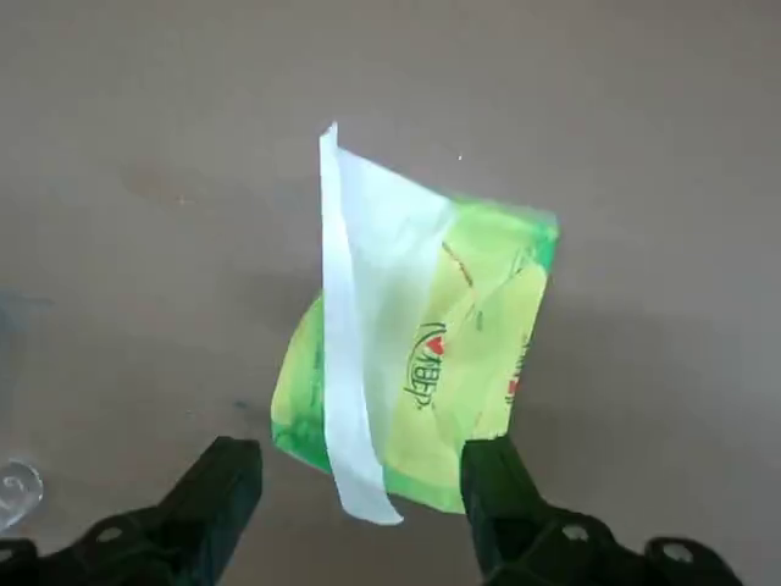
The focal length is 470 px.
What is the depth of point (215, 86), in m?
0.25
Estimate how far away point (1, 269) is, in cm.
26.4
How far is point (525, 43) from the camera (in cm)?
23.4
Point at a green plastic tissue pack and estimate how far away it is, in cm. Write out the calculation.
Position in the image: (427, 336)
Opposite edges: (352, 513), (437, 196)
Size in pixels = √((437 − 352)² + (513 − 196)²) = 328 px
Physical size ≈ 12.7 cm
Distance from the camera = focal length × physical size / size in pixels = 470 × 12.7 / 328 = 18.2 cm
